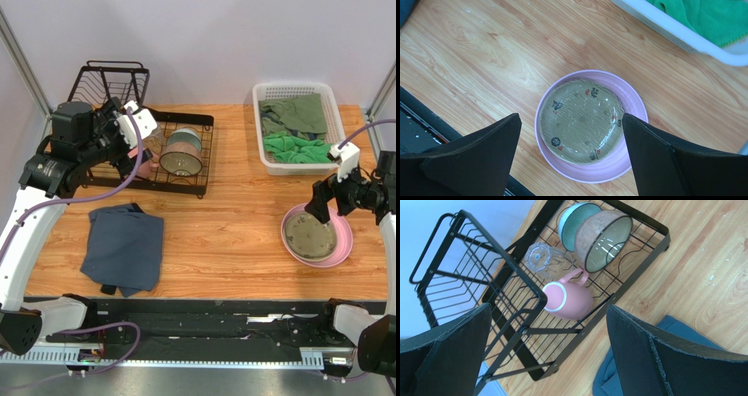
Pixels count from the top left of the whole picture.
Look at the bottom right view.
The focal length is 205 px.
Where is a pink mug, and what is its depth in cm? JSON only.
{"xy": [570, 299], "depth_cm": 37.1}
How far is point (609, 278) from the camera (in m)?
0.46
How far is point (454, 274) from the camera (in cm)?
46.5
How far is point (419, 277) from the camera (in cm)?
51.2
